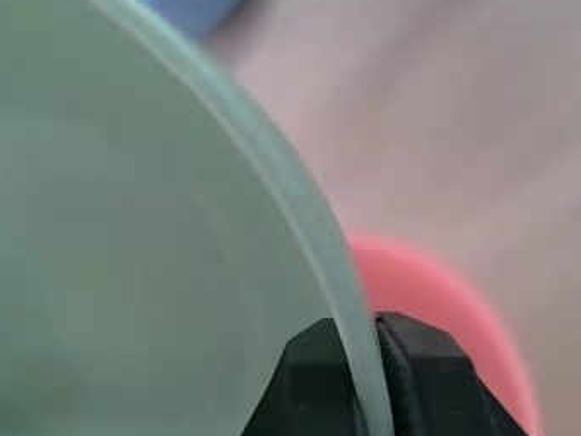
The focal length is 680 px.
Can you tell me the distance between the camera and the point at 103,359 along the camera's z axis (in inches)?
4.82

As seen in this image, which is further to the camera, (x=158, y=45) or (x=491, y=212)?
(x=491, y=212)

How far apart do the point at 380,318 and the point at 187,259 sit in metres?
0.04

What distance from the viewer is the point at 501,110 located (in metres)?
0.25

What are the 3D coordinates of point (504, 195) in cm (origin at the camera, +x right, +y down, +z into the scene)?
(7.5, -0.8, 23.6)

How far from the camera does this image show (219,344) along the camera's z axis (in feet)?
0.37

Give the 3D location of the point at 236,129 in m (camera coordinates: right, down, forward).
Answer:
(-0.005, -0.008, 0.065)

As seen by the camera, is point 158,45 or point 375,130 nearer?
point 158,45

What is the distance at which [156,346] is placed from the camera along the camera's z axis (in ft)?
0.39

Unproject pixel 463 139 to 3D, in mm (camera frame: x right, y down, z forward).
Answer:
(65, -29, 255)

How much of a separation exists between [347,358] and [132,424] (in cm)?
6.9

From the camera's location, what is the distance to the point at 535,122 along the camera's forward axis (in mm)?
242

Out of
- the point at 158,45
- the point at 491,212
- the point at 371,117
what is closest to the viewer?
the point at 158,45

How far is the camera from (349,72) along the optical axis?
0.997 ft

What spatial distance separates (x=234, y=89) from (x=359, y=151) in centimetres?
22.0

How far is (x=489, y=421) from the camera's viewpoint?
6.3 centimetres

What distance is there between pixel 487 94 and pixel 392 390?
0.680 feet

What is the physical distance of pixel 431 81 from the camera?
0.28 meters

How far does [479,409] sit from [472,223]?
0.594 ft

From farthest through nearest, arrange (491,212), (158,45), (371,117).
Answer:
(371,117)
(491,212)
(158,45)

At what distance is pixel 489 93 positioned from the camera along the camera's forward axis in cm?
25.7

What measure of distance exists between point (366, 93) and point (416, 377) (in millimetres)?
237

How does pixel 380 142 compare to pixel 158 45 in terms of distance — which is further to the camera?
pixel 380 142
